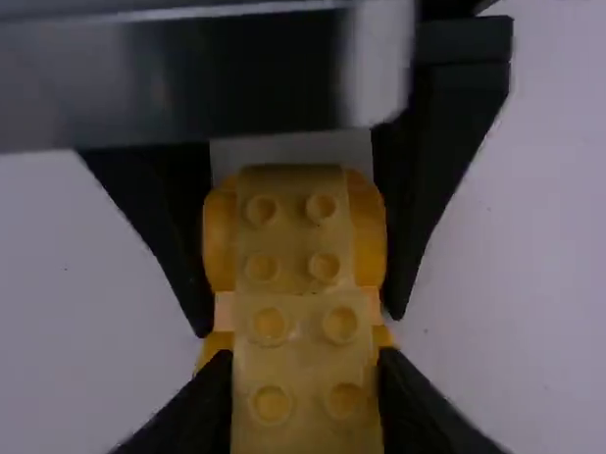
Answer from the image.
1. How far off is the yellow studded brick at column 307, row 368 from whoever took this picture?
3.2 inches
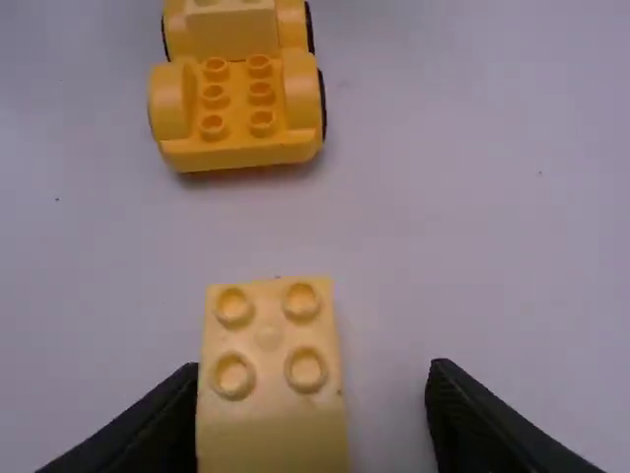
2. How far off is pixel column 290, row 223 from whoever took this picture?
5.2 inches
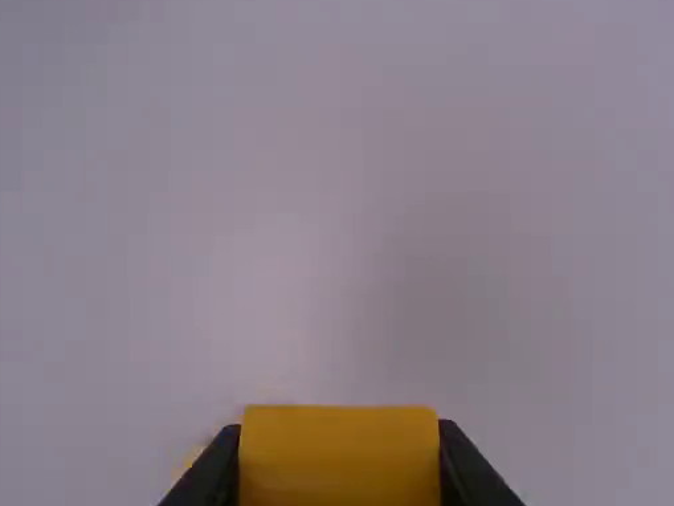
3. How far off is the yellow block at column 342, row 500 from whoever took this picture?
3.0 inches
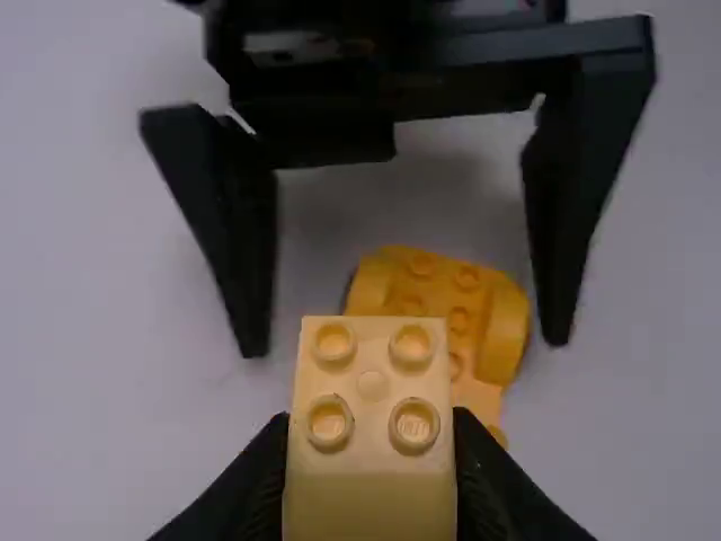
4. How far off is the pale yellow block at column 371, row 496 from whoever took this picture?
3.1 inches
